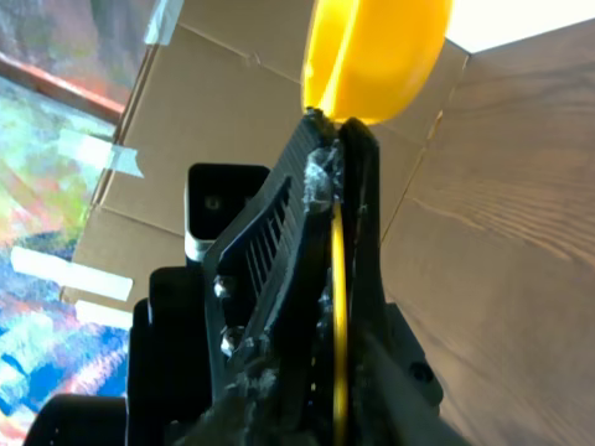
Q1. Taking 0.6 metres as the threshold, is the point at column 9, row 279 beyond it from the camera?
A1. yes

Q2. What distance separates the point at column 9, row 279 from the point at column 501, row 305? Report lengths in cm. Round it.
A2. about 88 centimetres

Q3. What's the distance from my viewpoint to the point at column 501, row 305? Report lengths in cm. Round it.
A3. about 55 centimetres

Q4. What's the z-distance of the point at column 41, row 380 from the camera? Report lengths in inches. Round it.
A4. about 33 inches

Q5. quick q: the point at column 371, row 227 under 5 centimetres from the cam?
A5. no

